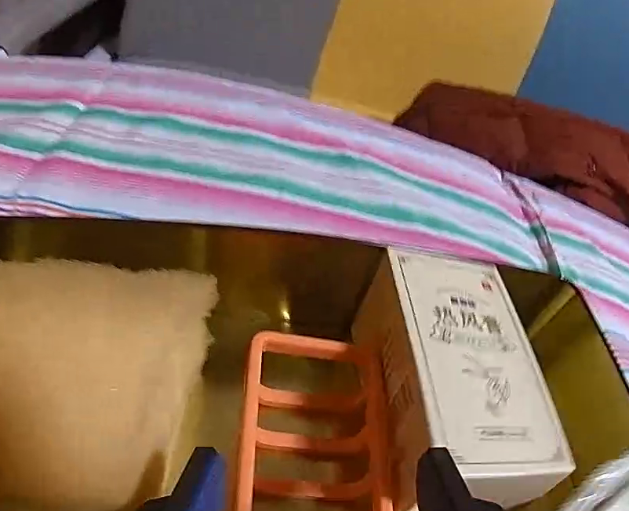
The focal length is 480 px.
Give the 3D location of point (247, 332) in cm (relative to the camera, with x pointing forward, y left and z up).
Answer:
(19.6, 2.8, -3.2)

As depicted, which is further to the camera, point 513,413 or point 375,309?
point 375,309

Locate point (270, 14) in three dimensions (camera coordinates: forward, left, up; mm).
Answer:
(780, 78, 432)

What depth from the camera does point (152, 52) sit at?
80.7cm

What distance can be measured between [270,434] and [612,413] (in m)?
0.145

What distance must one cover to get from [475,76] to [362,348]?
818 mm

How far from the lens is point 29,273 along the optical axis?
4.91 inches

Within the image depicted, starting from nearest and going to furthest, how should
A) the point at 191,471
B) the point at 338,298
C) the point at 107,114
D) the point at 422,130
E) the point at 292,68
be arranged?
the point at 191,471
the point at 338,298
the point at 107,114
the point at 422,130
the point at 292,68

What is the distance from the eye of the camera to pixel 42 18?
1.576ft

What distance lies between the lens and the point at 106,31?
31.99 inches

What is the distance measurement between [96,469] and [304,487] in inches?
2.89

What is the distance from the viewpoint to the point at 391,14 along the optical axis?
2.559ft

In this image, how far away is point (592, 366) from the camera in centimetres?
18.7

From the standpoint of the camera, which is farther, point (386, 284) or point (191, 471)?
point (386, 284)

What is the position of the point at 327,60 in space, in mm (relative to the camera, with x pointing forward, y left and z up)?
(826, -22, 356)

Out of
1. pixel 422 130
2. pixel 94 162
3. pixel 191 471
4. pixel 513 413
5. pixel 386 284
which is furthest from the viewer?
pixel 422 130

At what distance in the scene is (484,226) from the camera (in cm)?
32.5

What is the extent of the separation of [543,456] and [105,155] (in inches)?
10.54

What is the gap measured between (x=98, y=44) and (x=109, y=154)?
0.739 meters

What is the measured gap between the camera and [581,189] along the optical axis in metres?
0.443

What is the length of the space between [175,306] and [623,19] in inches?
42.37

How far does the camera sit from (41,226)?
0.154m

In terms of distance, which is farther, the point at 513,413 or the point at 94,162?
the point at 94,162
